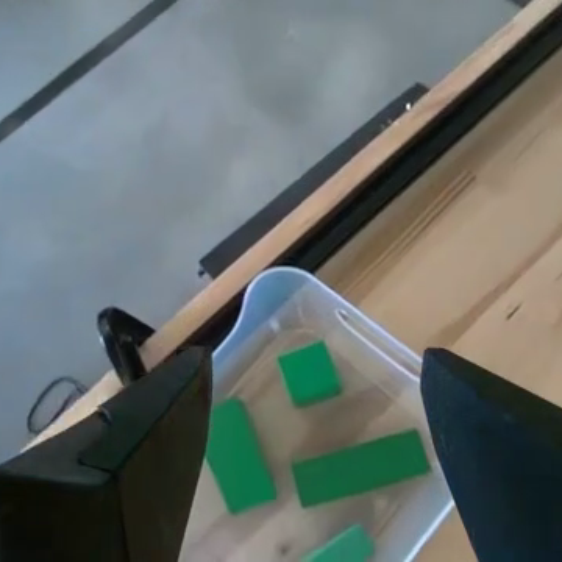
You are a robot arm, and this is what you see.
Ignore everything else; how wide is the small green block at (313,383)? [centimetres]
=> ~3.0 centimetres
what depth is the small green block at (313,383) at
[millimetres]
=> ~293 millimetres
